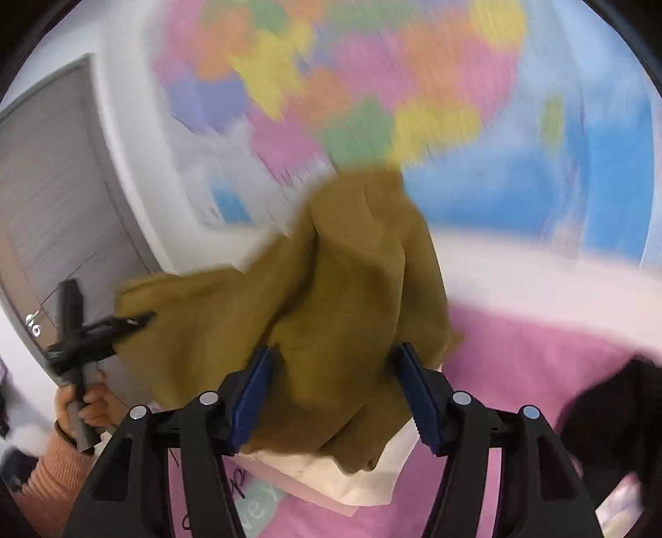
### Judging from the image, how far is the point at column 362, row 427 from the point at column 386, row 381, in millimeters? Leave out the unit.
29

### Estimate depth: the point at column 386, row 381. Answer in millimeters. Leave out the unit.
118

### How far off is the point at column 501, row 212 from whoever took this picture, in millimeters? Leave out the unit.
171

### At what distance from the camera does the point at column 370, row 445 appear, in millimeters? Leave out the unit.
115

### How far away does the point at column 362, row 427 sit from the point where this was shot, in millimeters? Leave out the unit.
117

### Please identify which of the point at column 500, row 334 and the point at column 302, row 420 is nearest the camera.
point at column 302, row 420

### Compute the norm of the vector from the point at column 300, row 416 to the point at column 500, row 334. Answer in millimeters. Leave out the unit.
206

